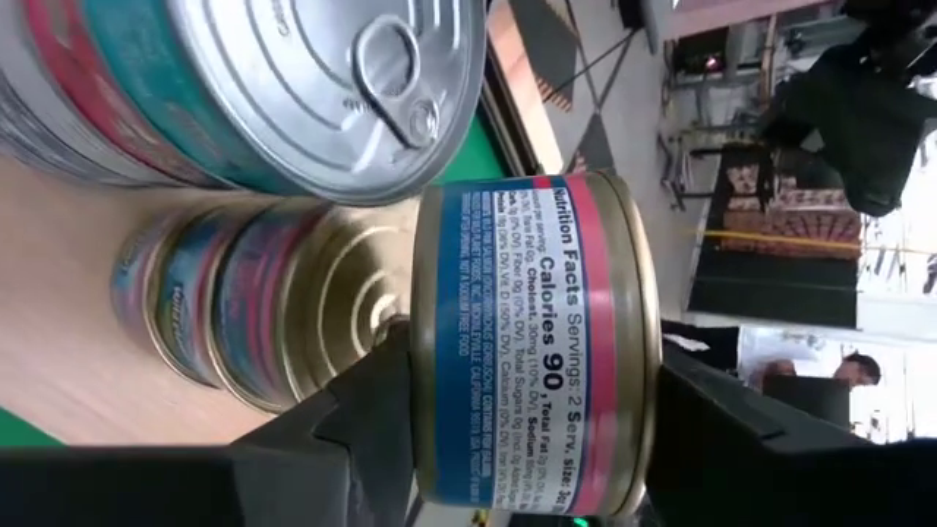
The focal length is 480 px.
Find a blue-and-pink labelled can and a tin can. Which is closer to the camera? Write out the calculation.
Blue-and-pink labelled can: at (268, 242), depth ≈ 14.6 cm
Tin can: at (199, 249), depth ≈ 16.6 cm
Depths: 14.6 < 16.6
Closer to the camera: blue-and-pink labelled can
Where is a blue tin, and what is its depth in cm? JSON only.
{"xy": [141, 50], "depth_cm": 8.3}
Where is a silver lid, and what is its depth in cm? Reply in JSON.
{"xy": [343, 79], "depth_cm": 9.8}
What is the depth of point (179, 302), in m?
0.16
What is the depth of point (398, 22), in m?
0.10
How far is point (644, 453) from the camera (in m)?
0.09
